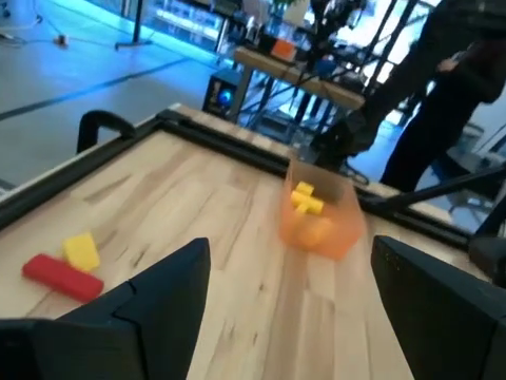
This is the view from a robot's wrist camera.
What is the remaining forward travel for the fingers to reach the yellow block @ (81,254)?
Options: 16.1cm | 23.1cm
23.1cm
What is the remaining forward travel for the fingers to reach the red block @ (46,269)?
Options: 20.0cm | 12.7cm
20.0cm
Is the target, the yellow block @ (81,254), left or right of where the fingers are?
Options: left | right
left
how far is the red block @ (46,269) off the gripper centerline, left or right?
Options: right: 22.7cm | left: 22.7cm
left: 22.7cm
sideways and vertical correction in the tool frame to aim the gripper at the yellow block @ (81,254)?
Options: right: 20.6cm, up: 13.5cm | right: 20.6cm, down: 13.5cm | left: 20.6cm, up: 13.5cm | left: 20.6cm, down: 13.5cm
left: 20.6cm, down: 13.5cm
